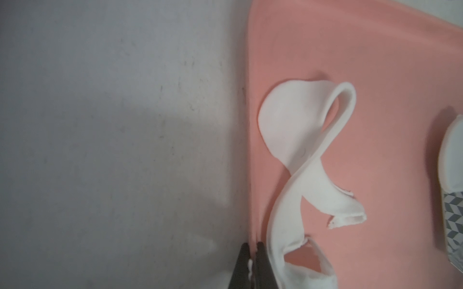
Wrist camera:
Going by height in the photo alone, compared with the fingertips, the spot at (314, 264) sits lower.
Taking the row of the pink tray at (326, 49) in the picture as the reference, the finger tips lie below it.
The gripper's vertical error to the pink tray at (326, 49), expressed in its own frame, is 96mm up.
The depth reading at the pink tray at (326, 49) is 104mm.
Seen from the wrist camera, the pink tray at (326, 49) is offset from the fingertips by 54mm right.
